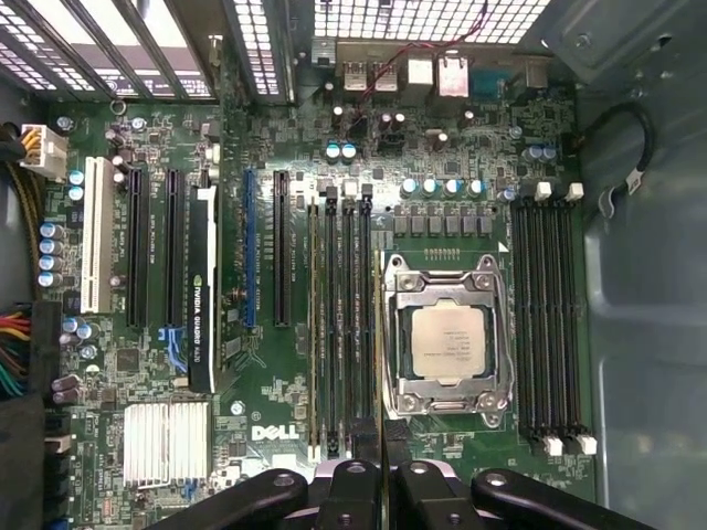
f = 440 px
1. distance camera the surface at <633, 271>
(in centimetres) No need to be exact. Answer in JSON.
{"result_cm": 24}
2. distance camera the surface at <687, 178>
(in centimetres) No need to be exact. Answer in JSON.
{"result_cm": 20}
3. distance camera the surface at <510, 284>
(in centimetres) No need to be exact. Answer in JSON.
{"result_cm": 27}
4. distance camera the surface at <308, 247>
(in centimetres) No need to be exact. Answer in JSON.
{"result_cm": 26}
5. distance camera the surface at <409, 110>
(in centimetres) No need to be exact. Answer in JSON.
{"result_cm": 27}
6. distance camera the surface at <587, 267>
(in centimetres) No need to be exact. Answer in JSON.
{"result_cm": 27}
